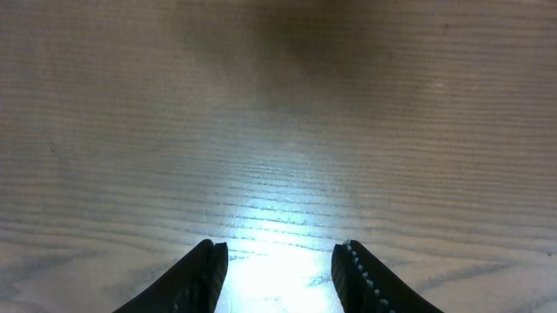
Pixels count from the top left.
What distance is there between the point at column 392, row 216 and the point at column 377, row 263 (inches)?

5.4

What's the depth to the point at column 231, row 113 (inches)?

7.2

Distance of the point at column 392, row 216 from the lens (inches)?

7.9

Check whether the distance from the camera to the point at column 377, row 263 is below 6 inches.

yes

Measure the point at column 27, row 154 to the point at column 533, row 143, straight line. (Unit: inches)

13.5

